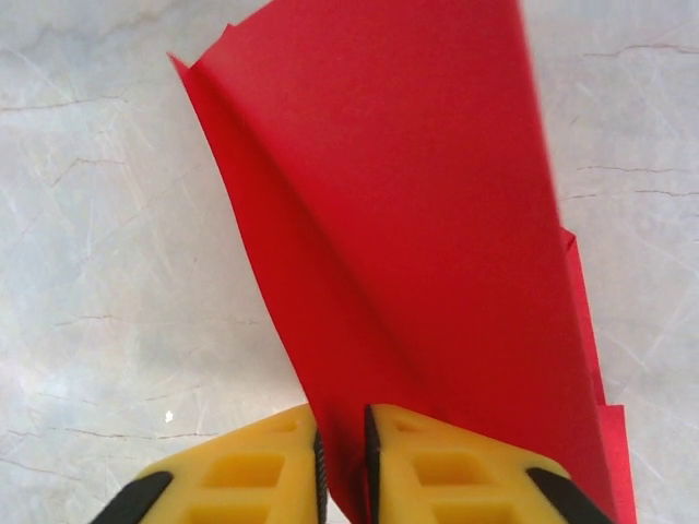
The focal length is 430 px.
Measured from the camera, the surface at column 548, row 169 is 10.0 centimetres away.
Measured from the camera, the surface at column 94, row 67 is 10.7 centimetres away.
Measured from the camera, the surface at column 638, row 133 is 9.8 centimetres away.
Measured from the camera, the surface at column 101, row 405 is 12.0 centimetres away.
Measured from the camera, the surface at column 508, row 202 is 10.2 centimetres away.
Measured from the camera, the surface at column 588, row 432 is 10.7 centimetres away.
